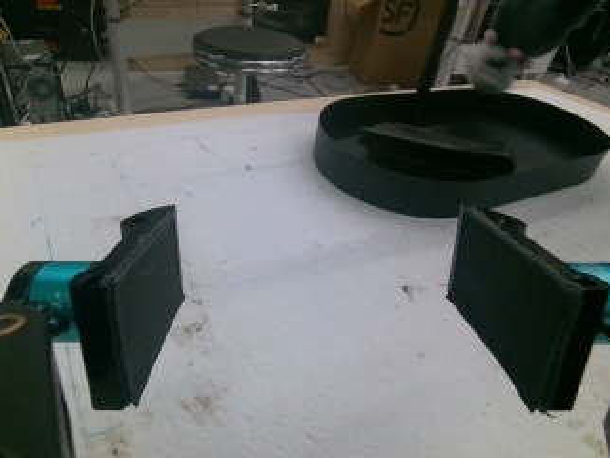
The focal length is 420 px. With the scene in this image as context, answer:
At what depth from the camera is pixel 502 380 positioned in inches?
7.72

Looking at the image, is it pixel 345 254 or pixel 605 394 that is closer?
pixel 605 394

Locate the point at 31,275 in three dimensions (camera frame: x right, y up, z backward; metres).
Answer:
(-0.053, -0.009, -0.077)

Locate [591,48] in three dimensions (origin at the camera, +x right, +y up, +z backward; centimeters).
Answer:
(230.6, 145.2, -345.2)

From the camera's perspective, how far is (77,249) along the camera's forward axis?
0.735 feet

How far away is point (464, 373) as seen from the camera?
0.645 feet

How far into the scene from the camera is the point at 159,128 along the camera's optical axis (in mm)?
356

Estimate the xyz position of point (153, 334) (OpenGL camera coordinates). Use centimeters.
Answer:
(-3.2, -2.2, -8.6)

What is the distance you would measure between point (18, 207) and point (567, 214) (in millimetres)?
390

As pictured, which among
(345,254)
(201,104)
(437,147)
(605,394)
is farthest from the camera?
(201,104)

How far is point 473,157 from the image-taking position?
0.30 m

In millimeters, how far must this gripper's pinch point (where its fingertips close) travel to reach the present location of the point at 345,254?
141

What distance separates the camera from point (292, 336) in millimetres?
198

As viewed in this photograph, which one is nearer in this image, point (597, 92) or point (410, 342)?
point (410, 342)

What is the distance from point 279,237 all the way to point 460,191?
0.13 m

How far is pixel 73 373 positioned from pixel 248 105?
320 mm

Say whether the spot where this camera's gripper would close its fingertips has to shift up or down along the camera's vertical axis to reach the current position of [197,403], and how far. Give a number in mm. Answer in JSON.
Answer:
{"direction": "down", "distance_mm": 63}

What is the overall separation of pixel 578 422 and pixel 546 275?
0.491 feet

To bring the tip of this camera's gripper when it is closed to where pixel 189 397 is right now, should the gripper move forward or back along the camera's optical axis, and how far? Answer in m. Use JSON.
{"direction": "forward", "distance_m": 0.052}

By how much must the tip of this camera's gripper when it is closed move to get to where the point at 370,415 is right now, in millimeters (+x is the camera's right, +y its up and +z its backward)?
(24, -70, -59)

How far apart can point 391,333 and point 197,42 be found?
1074 mm

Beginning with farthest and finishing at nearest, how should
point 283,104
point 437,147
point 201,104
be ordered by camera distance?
point 201,104, point 283,104, point 437,147

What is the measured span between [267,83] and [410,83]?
36.75 inches

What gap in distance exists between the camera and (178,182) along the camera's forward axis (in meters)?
0.29

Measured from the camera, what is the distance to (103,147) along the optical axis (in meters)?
0.32

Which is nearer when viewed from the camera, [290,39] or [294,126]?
[294,126]

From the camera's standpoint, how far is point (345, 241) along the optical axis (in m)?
0.26
